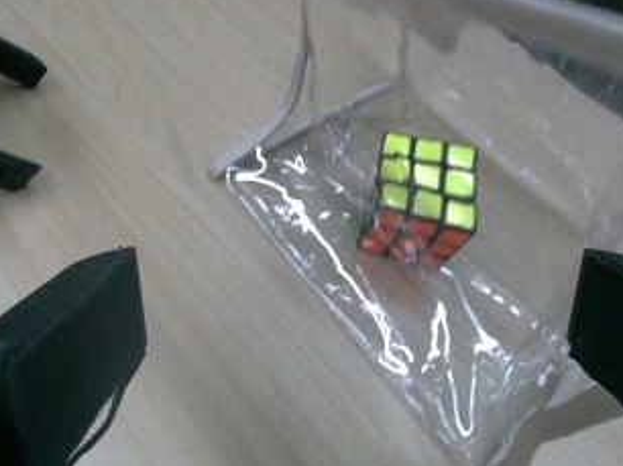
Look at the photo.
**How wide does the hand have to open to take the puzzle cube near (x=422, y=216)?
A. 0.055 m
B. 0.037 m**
A.

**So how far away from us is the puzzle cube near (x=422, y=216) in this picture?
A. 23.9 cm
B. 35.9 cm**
A.

